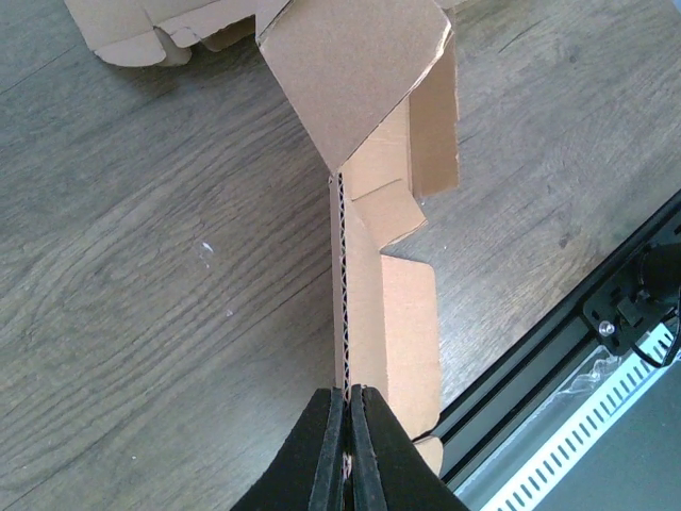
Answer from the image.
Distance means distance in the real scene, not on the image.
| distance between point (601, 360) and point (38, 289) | 543 mm |
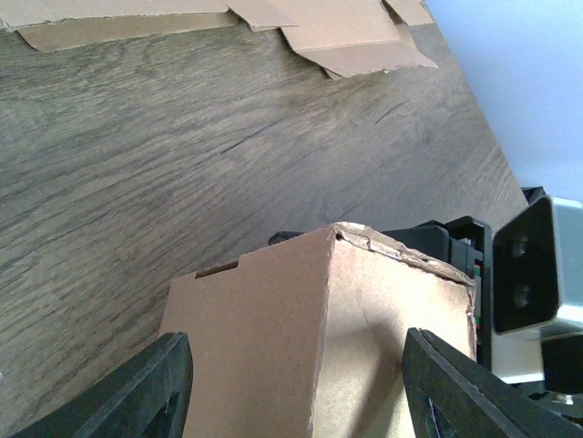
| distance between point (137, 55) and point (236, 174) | 112 mm |
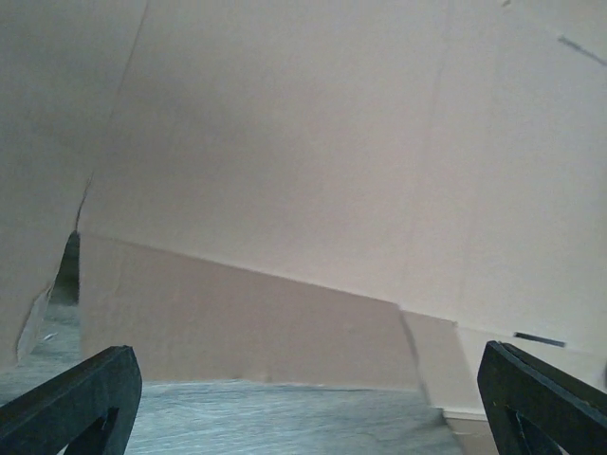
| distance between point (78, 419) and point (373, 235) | 184 mm |
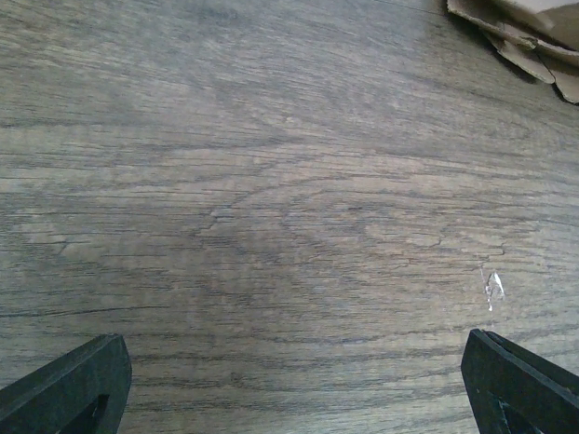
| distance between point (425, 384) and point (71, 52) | 236 mm |
